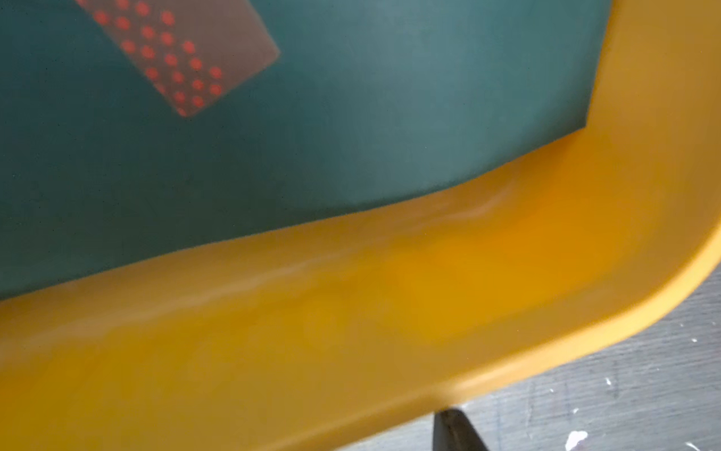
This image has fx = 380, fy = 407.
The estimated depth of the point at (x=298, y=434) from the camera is 7.2 cm.
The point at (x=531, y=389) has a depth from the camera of 15.6 cm.
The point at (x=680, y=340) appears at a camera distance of 16.5 cm.
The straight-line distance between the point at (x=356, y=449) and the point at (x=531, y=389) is 7.4 cm.
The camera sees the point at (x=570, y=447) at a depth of 16.4 cm.
